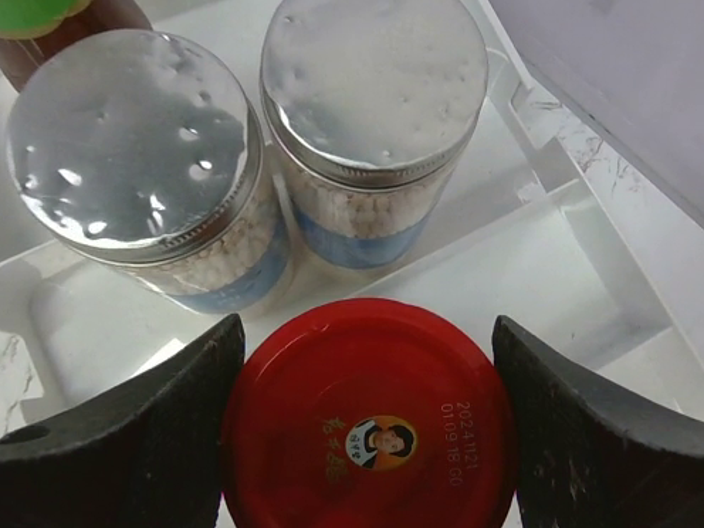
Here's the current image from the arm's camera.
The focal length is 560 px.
Along the camera's viewing axis, point column 44, row 29 is 0.162m out.
Looking through the camera, point column 247, row 315 is about 0.245m away.
The z-distance from the camera to point column 259, row 391 is 0.113m.
The z-distance from the camera to point column 349, row 425 is 0.113m.
